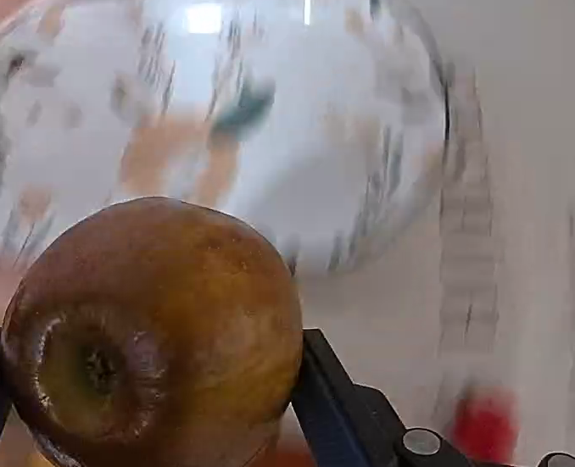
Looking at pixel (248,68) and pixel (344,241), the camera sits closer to pixel (344,241).
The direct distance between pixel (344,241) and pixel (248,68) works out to 11 cm.
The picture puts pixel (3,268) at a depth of 26 cm.
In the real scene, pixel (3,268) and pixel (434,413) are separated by 24 cm, point to point.
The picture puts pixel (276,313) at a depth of 10 cm.
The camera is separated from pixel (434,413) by 23 cm.
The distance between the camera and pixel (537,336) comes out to 23 cm.
